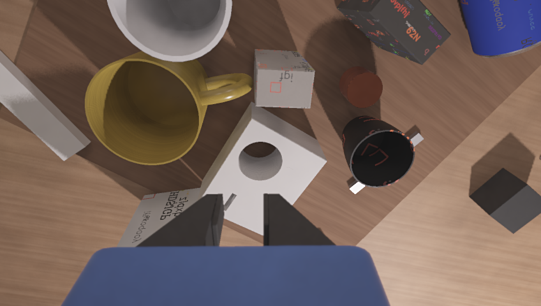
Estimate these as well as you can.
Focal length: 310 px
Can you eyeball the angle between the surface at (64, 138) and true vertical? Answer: 90 deg
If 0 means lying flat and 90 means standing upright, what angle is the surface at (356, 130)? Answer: 83 deg
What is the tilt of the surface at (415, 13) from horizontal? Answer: 0 deg
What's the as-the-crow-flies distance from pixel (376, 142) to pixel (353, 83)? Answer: 3 inches
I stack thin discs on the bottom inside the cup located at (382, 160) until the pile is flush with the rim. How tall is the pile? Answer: 2 inches
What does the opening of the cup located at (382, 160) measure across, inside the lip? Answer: 2 inches
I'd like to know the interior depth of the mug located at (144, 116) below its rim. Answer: 3 inches
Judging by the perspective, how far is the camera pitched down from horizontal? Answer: 63 deg
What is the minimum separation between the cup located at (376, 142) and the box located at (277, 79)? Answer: 2 inches
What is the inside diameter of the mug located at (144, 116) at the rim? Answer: 3 inches
